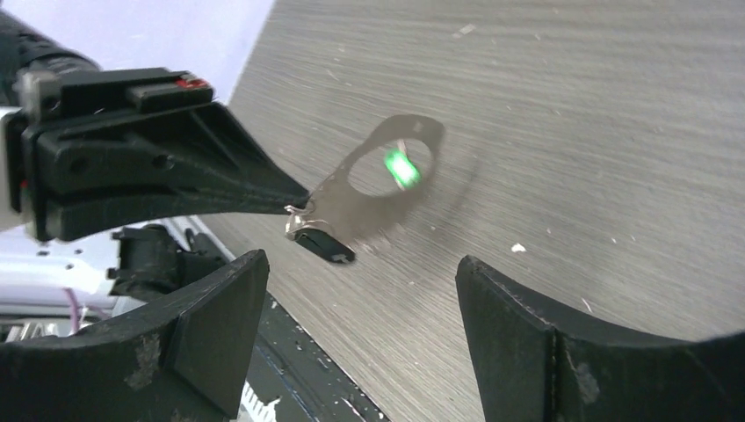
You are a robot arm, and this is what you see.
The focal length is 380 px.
<question>Is the gripper going to be short of the green-tagged key seen at (407, 176) even after moving 27 cm in the direction it points? Return a boolean.</question>
<answer>False</answer>
